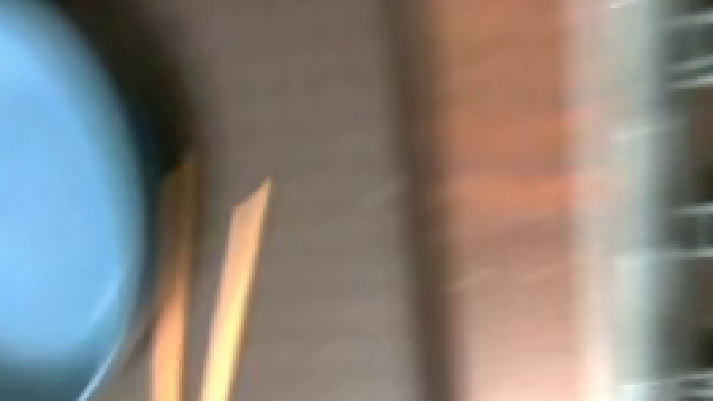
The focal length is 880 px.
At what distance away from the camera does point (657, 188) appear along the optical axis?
313 millimetres

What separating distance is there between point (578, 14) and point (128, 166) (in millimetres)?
185

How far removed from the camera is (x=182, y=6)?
408 millimetres

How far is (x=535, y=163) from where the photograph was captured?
1.125 feet

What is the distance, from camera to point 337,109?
377mm

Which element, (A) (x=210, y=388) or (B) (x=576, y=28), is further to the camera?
(A) (x=210, y=388)

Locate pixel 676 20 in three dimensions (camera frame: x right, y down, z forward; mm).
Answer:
(113, -64, 306)

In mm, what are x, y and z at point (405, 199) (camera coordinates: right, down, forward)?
(21, 0, 364)

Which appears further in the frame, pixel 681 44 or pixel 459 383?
pixel 459 383

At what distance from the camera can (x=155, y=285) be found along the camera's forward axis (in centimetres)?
40.5

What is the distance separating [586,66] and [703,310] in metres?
0.10

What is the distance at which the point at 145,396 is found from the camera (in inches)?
16.80

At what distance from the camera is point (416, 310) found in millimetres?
364

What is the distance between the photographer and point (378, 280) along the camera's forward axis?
0.37 meters

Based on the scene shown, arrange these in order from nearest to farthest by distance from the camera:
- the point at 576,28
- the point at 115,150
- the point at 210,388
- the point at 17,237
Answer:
the point at 576,28
the point at 115,150
the point at 210,388
the point at 17,237

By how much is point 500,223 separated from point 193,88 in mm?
149

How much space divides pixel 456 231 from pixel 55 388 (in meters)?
0.21

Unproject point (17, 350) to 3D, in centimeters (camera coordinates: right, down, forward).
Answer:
(-16.1, 7.4, 45.5)

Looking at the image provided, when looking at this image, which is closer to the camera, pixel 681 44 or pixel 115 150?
pixel 681 44

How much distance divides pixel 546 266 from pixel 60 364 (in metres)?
0.24

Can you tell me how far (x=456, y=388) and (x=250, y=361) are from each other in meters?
0.10

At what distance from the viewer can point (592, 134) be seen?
1.093ft

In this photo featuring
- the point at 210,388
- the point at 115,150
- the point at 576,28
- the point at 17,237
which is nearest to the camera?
the point at 576,28
